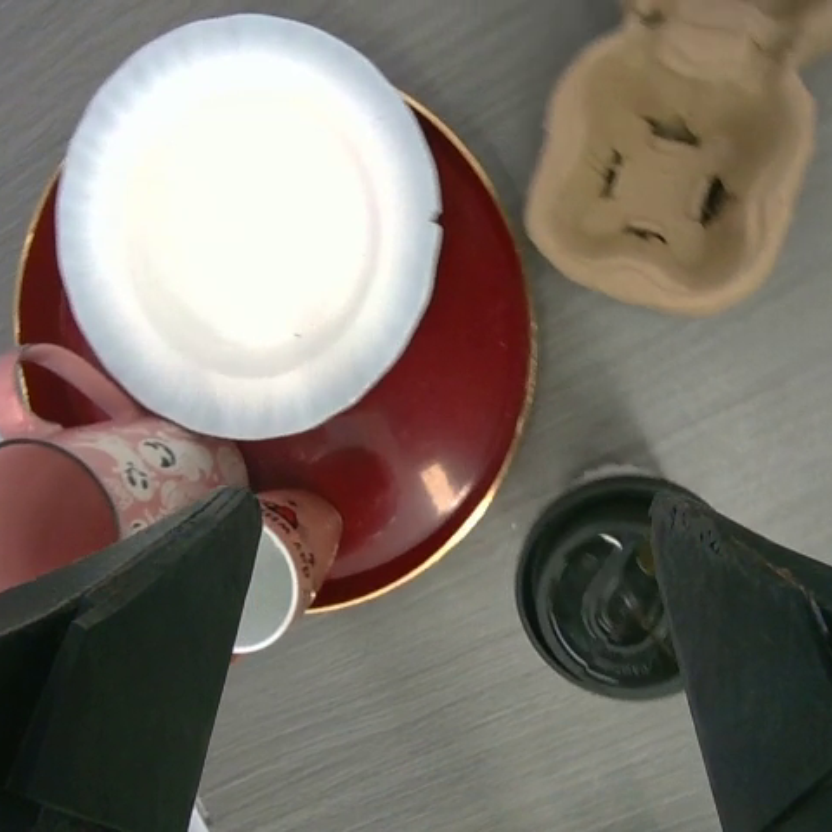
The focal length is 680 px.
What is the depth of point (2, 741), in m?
0.07
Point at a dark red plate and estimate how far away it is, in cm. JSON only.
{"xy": [409, 463], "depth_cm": 38.4}
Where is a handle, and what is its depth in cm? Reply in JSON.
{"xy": [2, 385], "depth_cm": 29.7}
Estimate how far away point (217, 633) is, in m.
0.12
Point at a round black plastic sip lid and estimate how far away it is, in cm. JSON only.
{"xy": [588, 588], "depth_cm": 25.1}
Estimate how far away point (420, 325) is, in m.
0.37
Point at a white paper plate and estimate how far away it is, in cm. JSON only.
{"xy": [248, 191], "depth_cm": 36.6}
